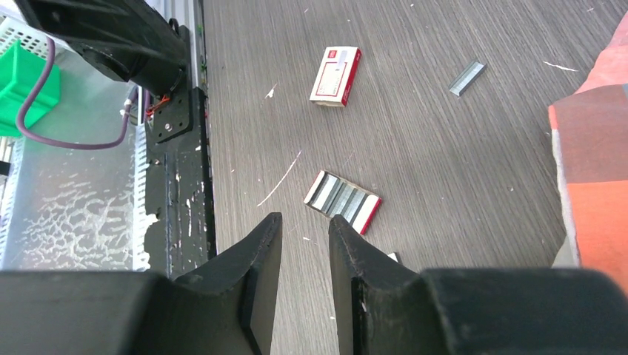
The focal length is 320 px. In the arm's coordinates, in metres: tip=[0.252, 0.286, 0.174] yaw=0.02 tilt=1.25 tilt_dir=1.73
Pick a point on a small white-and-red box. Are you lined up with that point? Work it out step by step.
Small white-and-red box: pixel (341, 58)
Going straight down, the gripper lands at: (377, 257)
Error right in the picture ≈ -0.020 m
Error up in the picture ≈ 0.214 m
Picture right, in the arm's axes = (cos(yaw), sin(yaw)) = (cos(0.02), sin(0.02)) = (1.000, 0.020)
Picture up, in the arm's axes = (-sin(yaw), cos(yaw)) = (-0.020, 1.000)
Move = error right × picture right + error up × picture up = -0.020 × (1.000, 0.020) + 0.214 × (-0.020, 1.000) = (-0.024, 0.214) m
Goal = tip + move = (0.252, 0.286) + (-0.024, 0.214) = (0.228, 0.500) m
Length of the move = √((-0.024)² + 0.214²) = 0.215 m
Lined up (within 0.02 m)? 0.215 ≥ 0.02, so no
